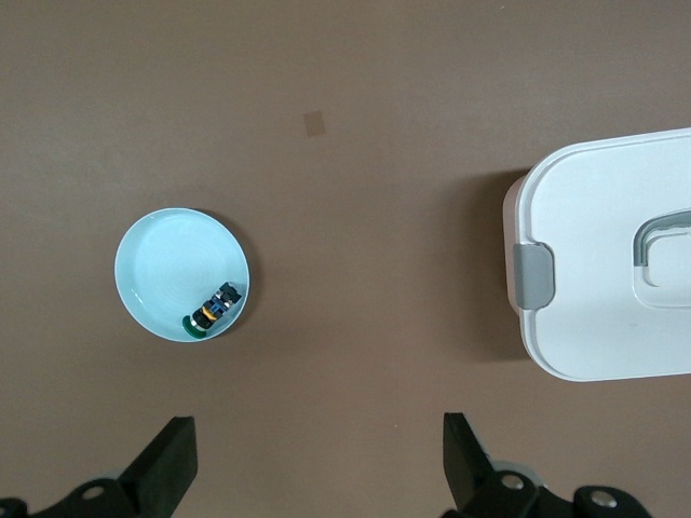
- The small pale blue dish: how wide? In centimetres, please. Format: JSON
- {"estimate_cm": 18}
